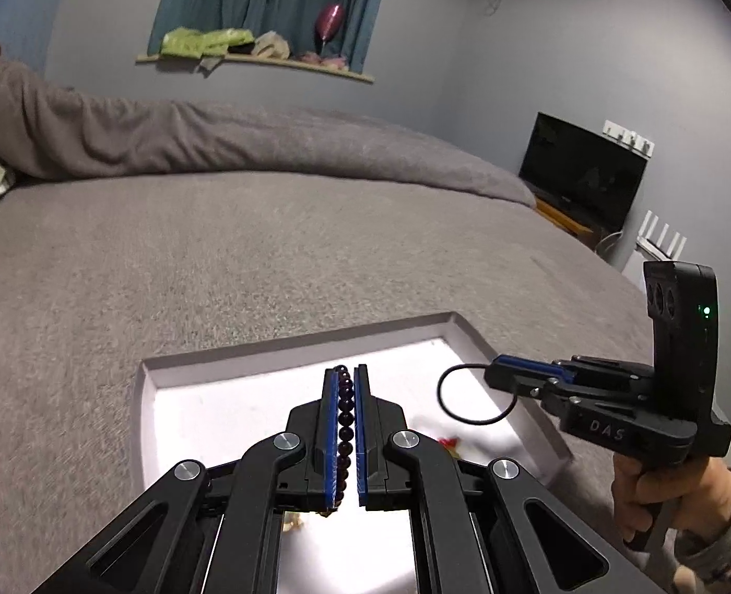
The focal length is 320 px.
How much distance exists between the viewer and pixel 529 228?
2.631 feet

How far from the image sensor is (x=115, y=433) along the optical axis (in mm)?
164

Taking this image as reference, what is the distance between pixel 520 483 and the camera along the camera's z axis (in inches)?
2.39

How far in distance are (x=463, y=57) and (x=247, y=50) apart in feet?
5.394

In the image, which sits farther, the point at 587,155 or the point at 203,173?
the point at 587,155

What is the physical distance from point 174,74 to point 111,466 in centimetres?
212.0

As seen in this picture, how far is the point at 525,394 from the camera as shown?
0.585ft

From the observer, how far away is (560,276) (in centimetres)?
58.3

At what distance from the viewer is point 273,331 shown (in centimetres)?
29.4

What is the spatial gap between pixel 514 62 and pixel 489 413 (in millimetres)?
2371

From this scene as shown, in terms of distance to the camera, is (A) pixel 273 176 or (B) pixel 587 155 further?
(B) pixel 587 155

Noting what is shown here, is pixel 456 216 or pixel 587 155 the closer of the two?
pixel 456 216

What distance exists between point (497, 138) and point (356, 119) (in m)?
1.284

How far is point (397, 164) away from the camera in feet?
2.610

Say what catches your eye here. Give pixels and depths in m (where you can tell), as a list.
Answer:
- white tray [295, 356]: 0.254 m
- folded grey duvet [191, 132]: 0.567 m
- grey bedspread [191, 247]: 0.377 m
- dark monitor [582, 168]: 1.334 m
- shelf [254, 59]: 1.540 m
- dark red bead bracelet [346, 424]

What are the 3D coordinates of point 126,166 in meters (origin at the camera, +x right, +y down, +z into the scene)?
(-0.499, -0.279, 0.498)

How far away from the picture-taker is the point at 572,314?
0.463 metres

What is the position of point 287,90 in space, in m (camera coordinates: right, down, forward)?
(-0.497, -1.380, 1.786)
